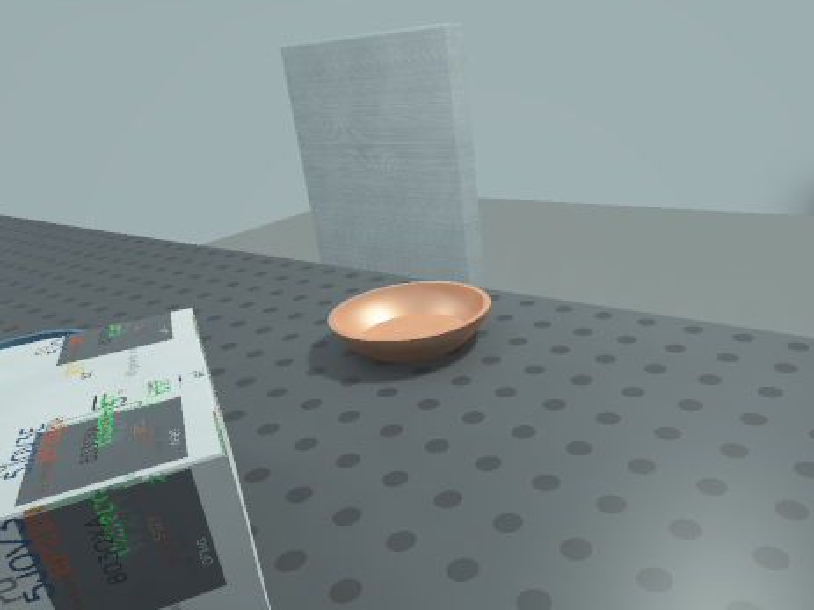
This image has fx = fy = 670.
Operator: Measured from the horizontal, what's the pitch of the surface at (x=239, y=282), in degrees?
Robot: about 0 deg
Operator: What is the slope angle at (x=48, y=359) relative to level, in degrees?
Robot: about 0 deg
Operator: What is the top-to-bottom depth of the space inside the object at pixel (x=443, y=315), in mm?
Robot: about 19mm
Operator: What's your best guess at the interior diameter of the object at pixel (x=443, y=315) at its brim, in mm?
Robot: about 104mm
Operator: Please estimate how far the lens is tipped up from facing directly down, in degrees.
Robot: about 70 deg
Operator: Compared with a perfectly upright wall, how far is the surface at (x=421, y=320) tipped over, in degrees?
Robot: about 88 deg
